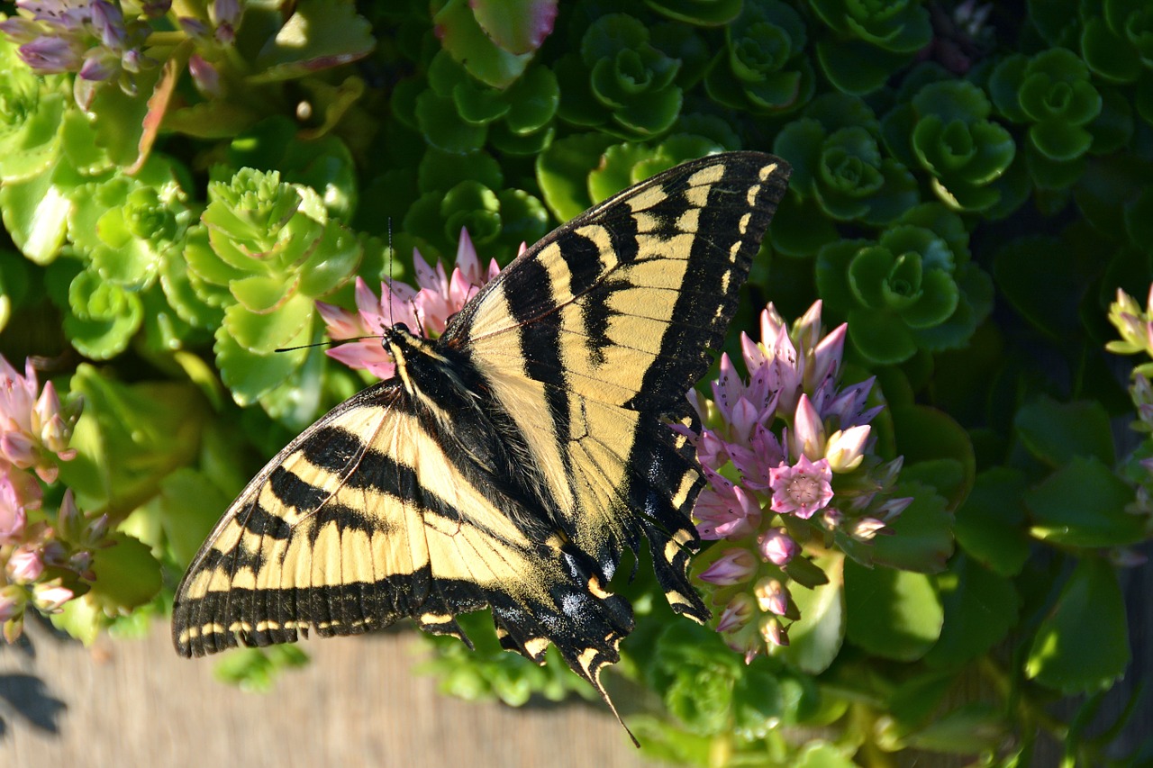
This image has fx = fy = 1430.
The true length of the pink flower cluster at column 785, row 472, not its pixel size, is 0.04 metres.
Tip to tip, the yellow and black butterfly at column 509, row 443 measures about 0.08 metres.
From where the picture was taken, the thick fleshy leaf at column 130, row 438 is about 0.17 metres away.
The distance from the camera to the green succulent leaf at column 1082, row 632 is 0.16 metres.
